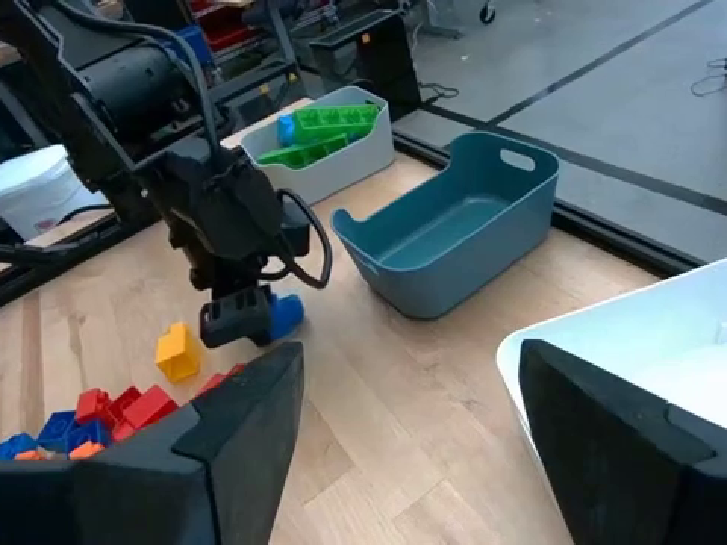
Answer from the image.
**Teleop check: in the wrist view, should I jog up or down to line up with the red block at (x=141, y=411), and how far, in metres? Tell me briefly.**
0.206 m down relative to the gripper axis.

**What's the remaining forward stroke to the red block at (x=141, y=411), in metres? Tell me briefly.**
Looks like 0.264 m.

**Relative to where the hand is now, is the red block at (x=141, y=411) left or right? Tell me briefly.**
Left, judging by the image.

